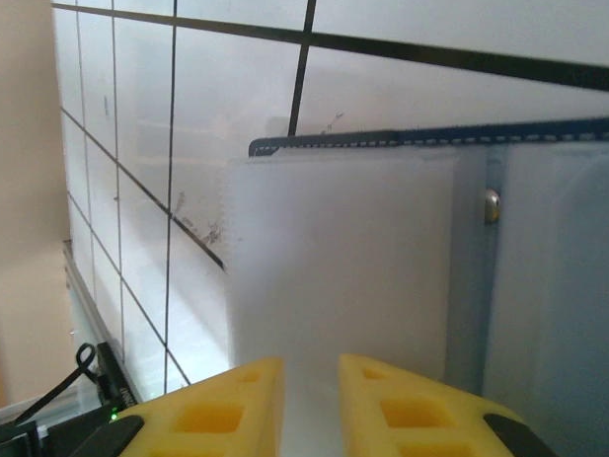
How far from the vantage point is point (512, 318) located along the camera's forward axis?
77 mm

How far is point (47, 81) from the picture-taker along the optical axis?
45.1 cm

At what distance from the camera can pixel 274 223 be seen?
106 mm

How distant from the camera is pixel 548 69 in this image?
0.235 ft

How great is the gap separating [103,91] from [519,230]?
1.024 feet

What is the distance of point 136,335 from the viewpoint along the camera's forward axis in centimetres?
32.2

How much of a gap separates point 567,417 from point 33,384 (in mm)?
766

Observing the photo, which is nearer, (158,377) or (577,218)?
(577,218)

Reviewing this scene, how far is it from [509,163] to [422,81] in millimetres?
29

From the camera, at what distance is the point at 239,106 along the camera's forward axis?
6.01 inches

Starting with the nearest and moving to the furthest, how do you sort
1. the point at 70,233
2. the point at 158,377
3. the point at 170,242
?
the point at 170,242 → the point at 158,377 → the point at 70,233

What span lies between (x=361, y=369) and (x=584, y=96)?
0.065 metres

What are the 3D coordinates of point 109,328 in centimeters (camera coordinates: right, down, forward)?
(-20.6, 10.5, 40.7)

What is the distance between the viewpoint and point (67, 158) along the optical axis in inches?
17.71

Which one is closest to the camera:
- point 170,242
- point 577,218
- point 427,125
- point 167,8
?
point 577,218

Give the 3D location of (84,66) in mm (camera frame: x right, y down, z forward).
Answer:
(-187, -137, 328)

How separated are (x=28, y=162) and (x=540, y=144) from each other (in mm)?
562

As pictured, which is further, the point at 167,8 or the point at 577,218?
the point at 167,8

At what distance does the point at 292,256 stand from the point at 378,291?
26mm

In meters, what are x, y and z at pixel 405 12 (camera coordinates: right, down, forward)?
(0.024, -0.051, 0.092)

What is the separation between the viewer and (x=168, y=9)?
189 millimetres

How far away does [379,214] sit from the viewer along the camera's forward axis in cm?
8.8

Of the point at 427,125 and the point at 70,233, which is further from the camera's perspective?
the point at 70,233
